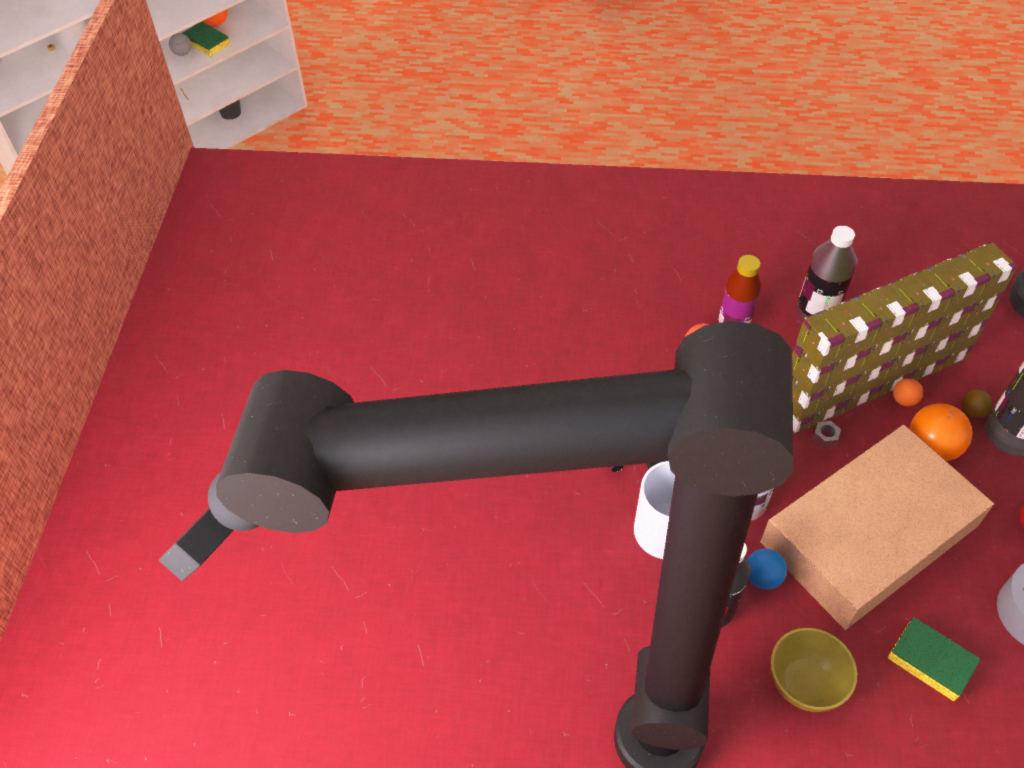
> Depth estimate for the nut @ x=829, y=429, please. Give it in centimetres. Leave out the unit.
145
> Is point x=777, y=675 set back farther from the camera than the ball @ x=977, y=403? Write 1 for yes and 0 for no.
0
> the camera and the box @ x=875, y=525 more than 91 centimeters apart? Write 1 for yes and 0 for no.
1
